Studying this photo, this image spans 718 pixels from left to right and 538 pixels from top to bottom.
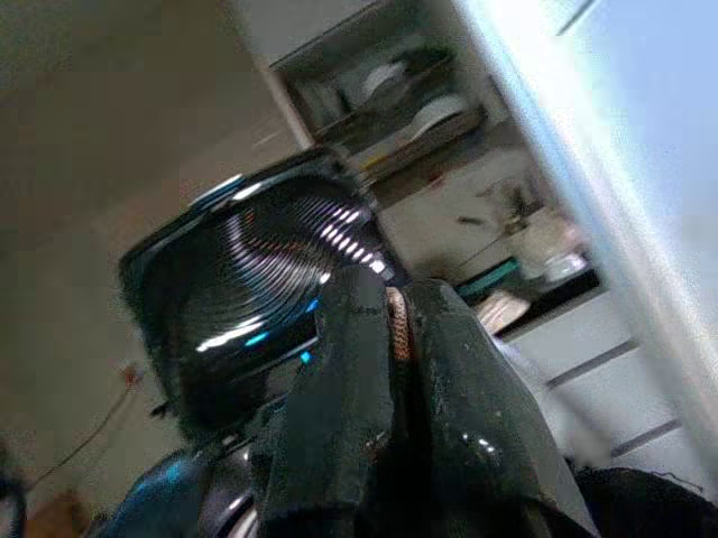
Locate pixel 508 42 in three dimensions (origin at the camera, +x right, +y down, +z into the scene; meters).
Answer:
(0.100, -0.145, 0.296)

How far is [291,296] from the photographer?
0.77 metres

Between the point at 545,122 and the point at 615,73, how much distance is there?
7.2 centimetres

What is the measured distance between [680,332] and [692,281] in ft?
0.14

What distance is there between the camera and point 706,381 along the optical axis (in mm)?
267

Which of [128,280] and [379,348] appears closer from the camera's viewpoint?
[379,348]

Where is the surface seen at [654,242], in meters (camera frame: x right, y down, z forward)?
(0.174, -0.011, 0.262)

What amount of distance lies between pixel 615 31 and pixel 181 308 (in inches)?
30.97

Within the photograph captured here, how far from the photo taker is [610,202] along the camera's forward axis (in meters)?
0.28

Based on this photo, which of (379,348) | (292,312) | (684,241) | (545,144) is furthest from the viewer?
(292,312)

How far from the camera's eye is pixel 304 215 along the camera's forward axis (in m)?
0.79

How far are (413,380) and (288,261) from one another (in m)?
0.72

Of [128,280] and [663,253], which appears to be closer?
[663,253]

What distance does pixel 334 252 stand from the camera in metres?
0.77

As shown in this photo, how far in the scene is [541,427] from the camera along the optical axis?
0.06m

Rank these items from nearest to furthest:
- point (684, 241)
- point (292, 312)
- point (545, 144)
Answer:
1. point (684, 241)
2. point (545, 144)
3. point (292, 312)

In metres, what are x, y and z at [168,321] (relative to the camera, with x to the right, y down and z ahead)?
(-0.352, 0.110, 0.845)

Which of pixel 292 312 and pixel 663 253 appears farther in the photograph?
pixel 292 312

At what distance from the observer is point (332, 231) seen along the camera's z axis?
78.1 centimetres

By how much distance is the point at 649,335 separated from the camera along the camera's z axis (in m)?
0.30

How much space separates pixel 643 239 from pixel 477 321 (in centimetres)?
24.9

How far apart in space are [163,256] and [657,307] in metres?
0.79

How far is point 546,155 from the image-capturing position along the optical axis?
329mm
